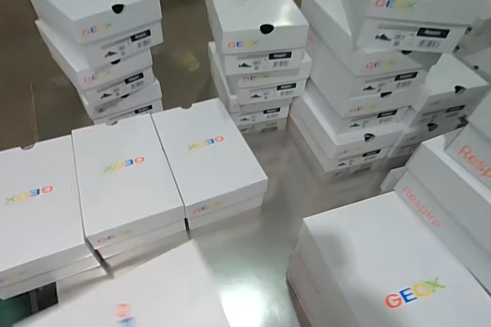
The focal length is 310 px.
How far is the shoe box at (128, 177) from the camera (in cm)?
70.1
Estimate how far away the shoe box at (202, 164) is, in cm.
72.9
